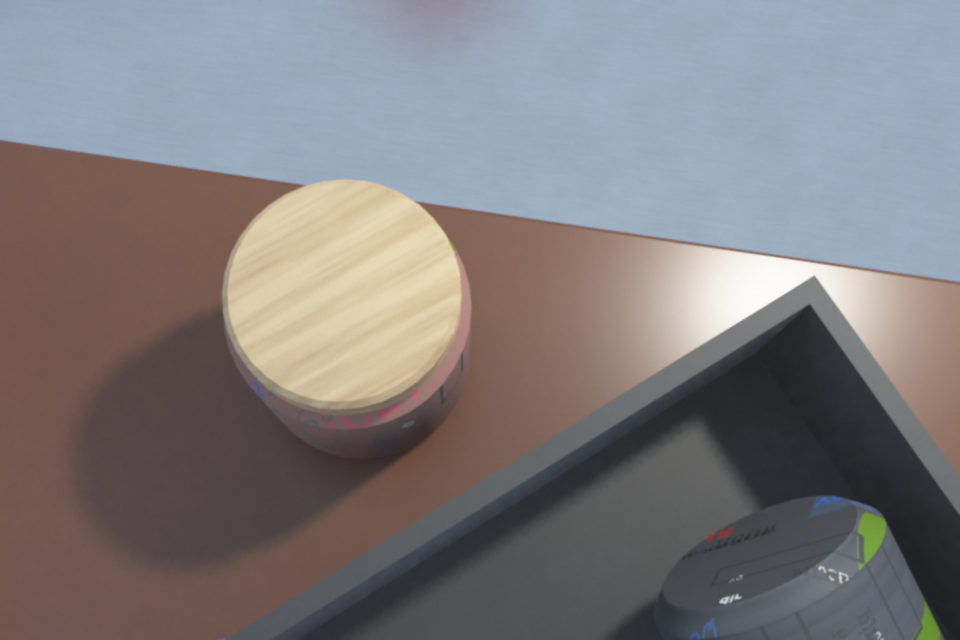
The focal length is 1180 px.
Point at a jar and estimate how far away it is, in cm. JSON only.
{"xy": [350, 317], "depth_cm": 35.9}
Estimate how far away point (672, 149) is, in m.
1.272
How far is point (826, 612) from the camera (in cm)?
32.4
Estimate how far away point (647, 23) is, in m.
1.309
